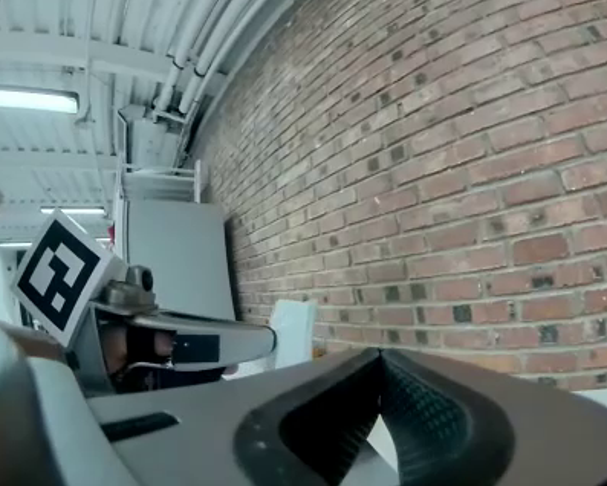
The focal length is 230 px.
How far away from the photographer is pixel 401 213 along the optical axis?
526mm

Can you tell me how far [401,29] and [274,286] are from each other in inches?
41.82

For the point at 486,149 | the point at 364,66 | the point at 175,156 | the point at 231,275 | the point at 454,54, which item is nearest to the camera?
the point at 486,149

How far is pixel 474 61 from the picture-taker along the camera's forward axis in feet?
1.126

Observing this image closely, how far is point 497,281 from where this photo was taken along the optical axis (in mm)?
346

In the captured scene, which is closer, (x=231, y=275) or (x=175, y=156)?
(x=231, y=275)

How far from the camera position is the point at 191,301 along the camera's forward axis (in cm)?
115.8

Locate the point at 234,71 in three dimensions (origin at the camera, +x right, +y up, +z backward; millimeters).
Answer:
(-610, 1305, -1611)

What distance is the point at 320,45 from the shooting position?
2.584 ft

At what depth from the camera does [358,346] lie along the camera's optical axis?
0.659m

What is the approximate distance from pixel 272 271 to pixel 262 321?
0.995 ft

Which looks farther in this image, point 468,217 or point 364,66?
point 364,66

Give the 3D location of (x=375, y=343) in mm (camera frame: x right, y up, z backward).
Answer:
(192, -290, -608)

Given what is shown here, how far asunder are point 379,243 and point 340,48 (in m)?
0.730

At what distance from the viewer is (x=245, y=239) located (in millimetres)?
1275

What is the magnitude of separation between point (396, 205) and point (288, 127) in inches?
25.01

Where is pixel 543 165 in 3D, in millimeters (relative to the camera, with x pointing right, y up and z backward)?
(427, 149, -261)

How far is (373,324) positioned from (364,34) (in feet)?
3.085

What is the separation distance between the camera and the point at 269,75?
1.116 meters

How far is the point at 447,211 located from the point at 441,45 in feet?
1.460

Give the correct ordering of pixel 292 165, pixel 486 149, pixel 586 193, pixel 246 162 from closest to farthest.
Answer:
pixel 586 193 → pixel 486 149 → pixel 292 165 → pixel 246 162

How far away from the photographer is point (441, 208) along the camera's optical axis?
0.441 metres

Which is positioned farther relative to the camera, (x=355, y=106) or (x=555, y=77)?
(x=355, y=106)
